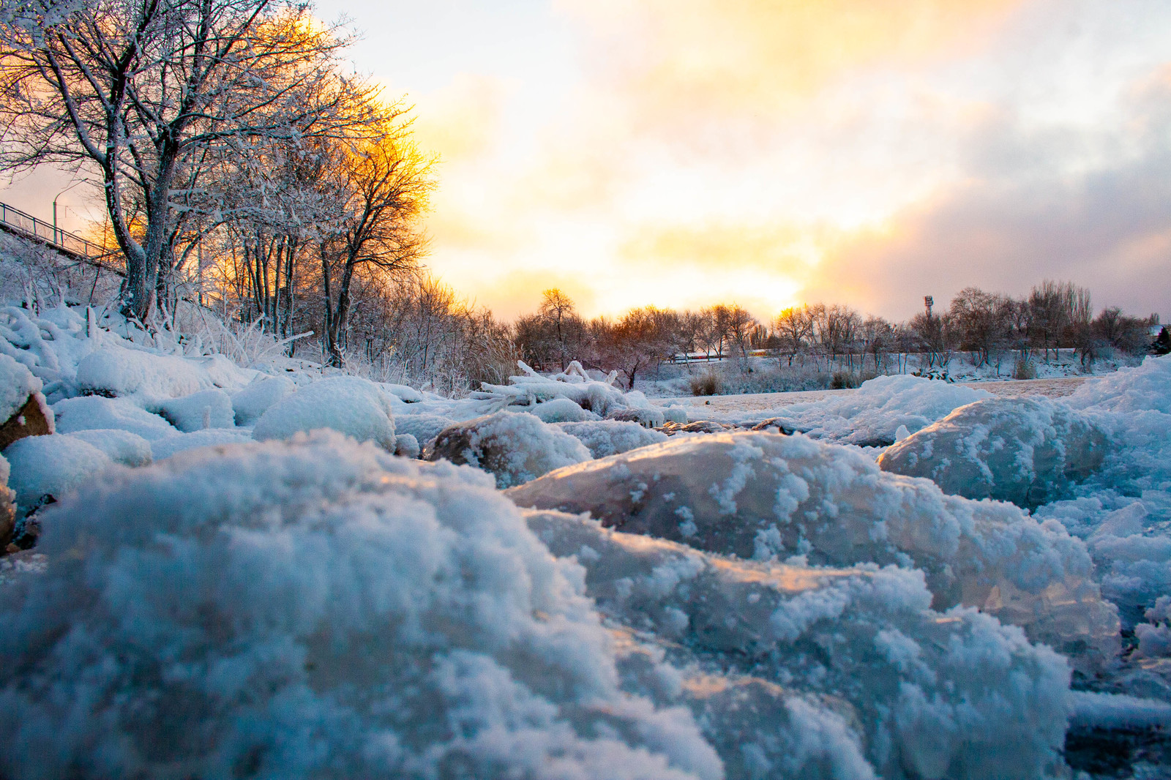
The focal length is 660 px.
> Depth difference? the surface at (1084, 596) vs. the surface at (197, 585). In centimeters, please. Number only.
15.2
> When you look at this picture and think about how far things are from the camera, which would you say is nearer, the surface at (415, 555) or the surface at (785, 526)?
surface at (415, 555)
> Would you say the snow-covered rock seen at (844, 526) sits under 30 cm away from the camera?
no
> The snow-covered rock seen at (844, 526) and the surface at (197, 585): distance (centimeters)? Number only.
61.8
